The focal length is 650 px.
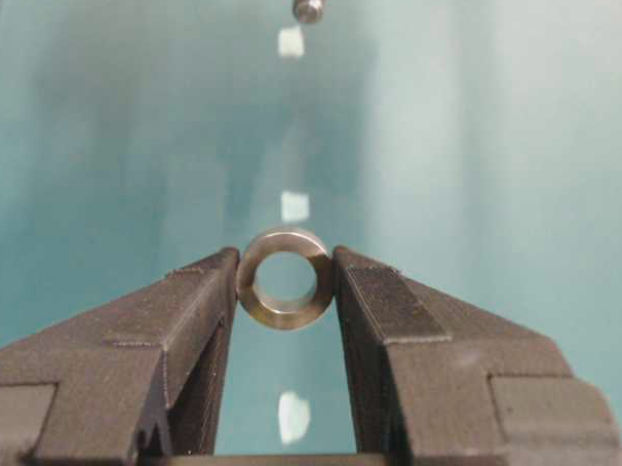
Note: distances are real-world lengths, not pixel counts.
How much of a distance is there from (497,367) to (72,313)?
232mm

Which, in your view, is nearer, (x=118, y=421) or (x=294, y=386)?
(x=118, y=421)

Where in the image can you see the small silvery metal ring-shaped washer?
[285, 278]

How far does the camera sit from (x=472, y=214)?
30.0cm

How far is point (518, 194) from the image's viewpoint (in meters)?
0.30

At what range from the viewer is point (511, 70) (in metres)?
0.33

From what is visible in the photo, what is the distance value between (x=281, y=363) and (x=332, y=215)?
0.233 ft

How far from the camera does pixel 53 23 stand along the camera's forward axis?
32.9cm

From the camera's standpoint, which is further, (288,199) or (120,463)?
(288,199)

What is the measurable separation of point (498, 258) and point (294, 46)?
0.472 ft

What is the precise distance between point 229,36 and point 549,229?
18.1 centimetres

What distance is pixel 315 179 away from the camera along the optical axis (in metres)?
0.30

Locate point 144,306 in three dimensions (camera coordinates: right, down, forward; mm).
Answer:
(-26, 11, 102)

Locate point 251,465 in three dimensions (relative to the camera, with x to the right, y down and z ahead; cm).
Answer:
(-0.6, 2.5, 7.1)

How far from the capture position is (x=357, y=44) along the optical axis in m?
0.33

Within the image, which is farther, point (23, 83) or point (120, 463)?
point (23, 83)

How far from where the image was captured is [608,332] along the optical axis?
0.920ft

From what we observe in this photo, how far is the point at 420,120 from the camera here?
31.7 cm
